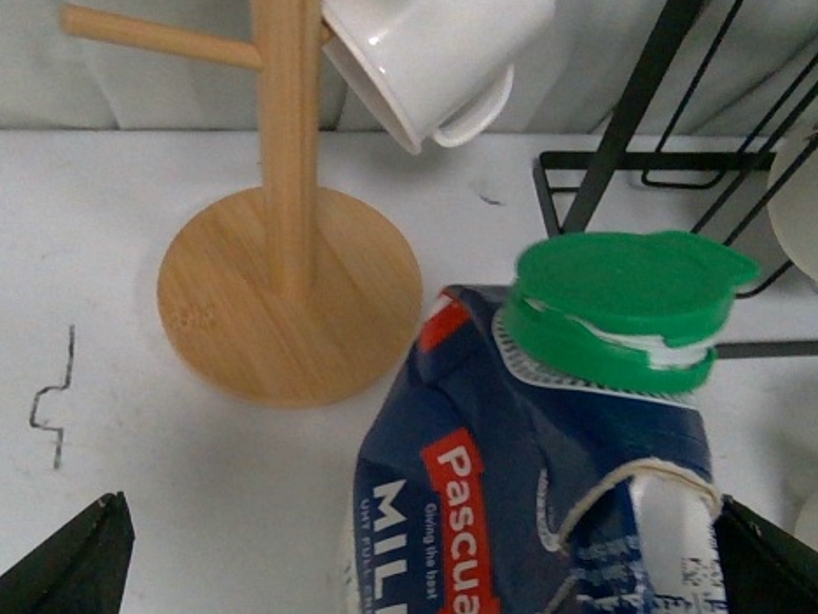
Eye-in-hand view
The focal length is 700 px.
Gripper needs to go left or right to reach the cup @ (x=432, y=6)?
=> right
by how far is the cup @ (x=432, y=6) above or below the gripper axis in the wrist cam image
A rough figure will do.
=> up: 2 inches
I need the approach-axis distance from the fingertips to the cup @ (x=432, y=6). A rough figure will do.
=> 6 inches
